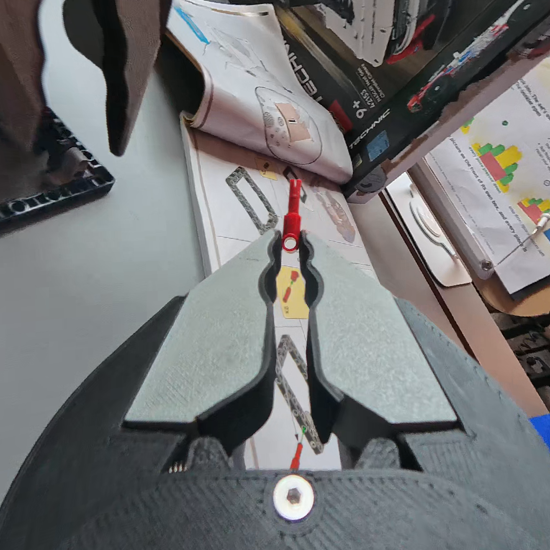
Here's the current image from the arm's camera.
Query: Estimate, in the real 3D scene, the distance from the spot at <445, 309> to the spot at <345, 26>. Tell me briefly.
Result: About 0.359 meters.
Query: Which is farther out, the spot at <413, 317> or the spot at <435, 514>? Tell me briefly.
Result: My answer is the spot at <413, 317>.
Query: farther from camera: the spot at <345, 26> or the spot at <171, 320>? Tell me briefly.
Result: My answer is the spot at <345, 26>.
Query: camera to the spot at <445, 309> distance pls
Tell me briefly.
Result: The spot at <445, 309> sits about 0.431 meters away.
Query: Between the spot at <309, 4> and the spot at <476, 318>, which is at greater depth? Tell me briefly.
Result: That would be the spot at <476, 318>.
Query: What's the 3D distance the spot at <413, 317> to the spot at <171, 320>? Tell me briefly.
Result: roughly 0.063 meters
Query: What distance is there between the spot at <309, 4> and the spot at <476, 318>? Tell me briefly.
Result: Around 0.470 meters.
